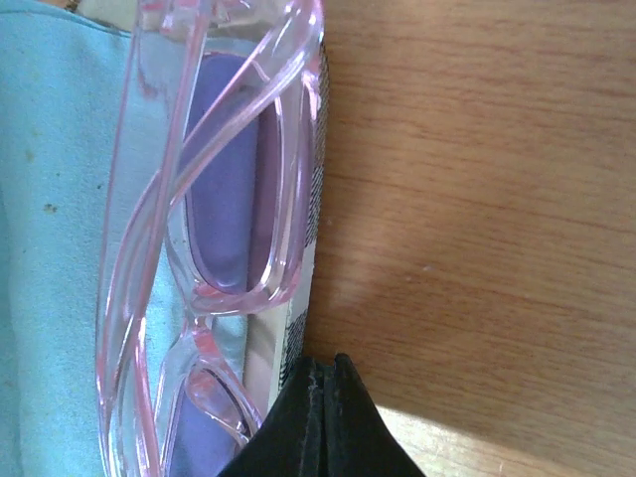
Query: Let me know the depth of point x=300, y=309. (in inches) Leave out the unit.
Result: 3.7
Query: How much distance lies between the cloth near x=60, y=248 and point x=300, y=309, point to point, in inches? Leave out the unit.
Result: 2.5
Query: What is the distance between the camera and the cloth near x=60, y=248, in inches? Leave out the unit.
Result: 3.8
